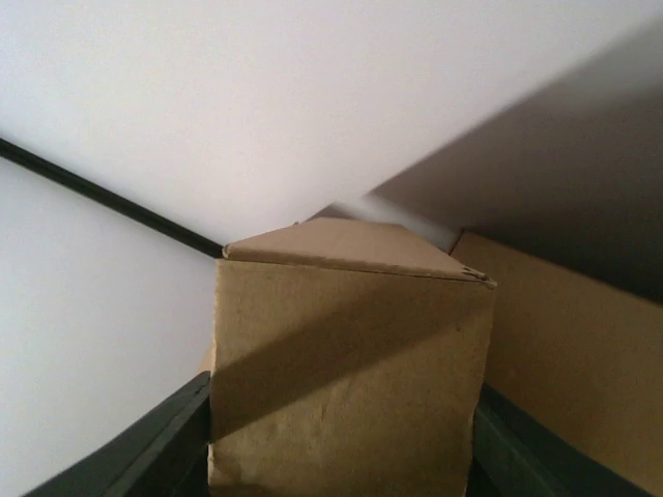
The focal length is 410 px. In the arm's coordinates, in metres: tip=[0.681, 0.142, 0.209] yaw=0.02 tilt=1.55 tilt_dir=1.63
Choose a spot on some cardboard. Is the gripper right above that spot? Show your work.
Cardboard: at (353, 331)
Spot straight below the gripper: below the picture
Offset right in the picture ≈ 0.025 m
Offset up in the picture ≈ -0.011 m, after correcting for the viewing angle (in raw pixels, the point is above the landing spot)
Picture right, in the arm's axes = (cos(yaw), sin(yaw)) = (cos(0.02), sin(0.02)) = (1.000, 0.020)
Picture up, in the arm's axes = (-sin(yaw), cos(yaw)) = (-0.020, 1.000)
Move = offset right × picture right + offset up × picture up = 0.025 × (1.000, 0.020) + (-0.011) × (-0.020, 1.000) = (0.025, -0.010) m
Goal = tip + move = (0.681, 0.142) + (0.025, -0.010) = (0.706, 0.132) m
Distance to move = √(0.025² + (-0.010)²) = 0.027 m
Lined up (within 0.02 m)? 0.027 ≥ 0.02, so no
